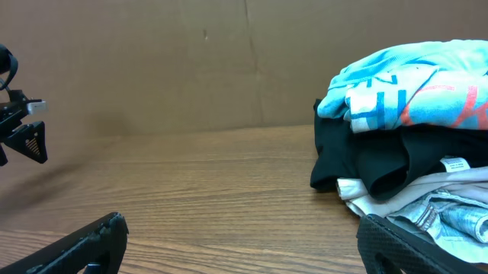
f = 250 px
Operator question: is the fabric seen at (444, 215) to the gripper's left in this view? No
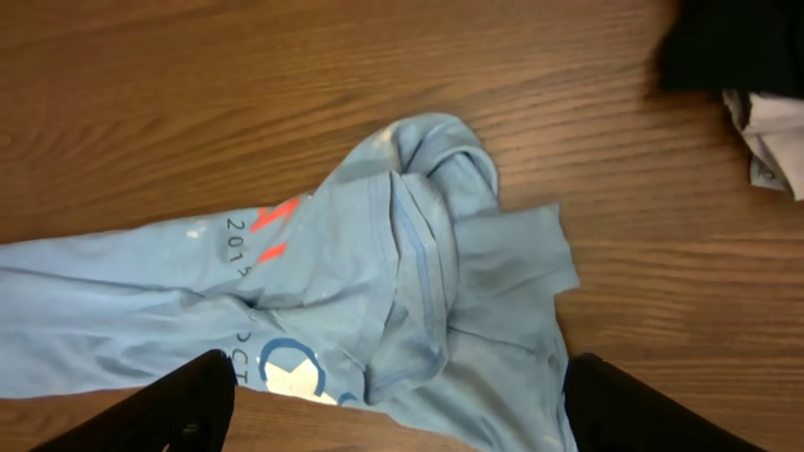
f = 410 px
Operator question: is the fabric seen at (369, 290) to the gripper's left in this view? Yes
